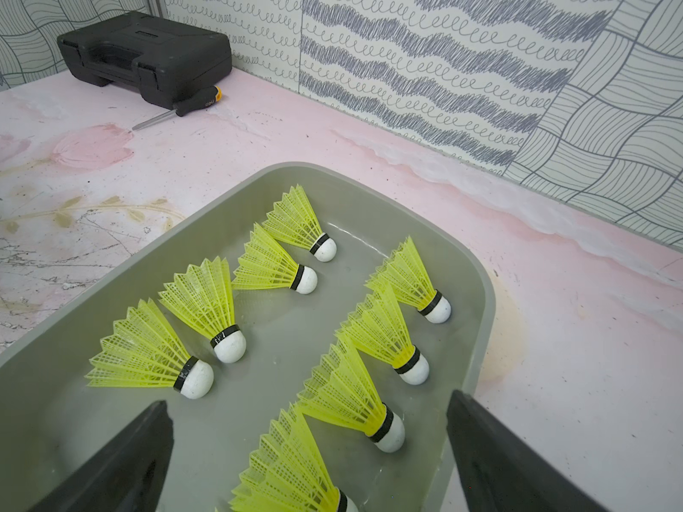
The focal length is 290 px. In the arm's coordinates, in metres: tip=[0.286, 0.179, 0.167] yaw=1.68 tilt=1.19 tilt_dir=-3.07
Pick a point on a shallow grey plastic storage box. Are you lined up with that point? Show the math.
Shallow grey plastic storage box: at (25, 425)
Where the gripper would land if lowered straight down: (293, 460)
Gap right in the picture ~ -0.182 m
Gap up in the picture ~ 0.018 m
Picture right, in the arm's axes = (cos(yaw), sin(yaw)) = (cos(1.68), sin(1.68)) = (-0.109, 0.994)
Picture up, in the arm's axes = (-sin(yaw), cos(yaw)) = (-0.994, -0.109)
Move = gap right * picture right + gap up * picture up = -0.182 * (-0.109, 0.994) + 0.018 * (-0.994, -0.109) = (0.002, -0.183) m
New position = tip + move = (0.286, 0.179) + (0.002, -0.183) = (0.288, -0.004) m
Distance to move = sqrt(0.002**2 + (-0.183)**2) = 0.183 m
Lined up (within 0.02 m)? 0.183 >= 0.02, so no
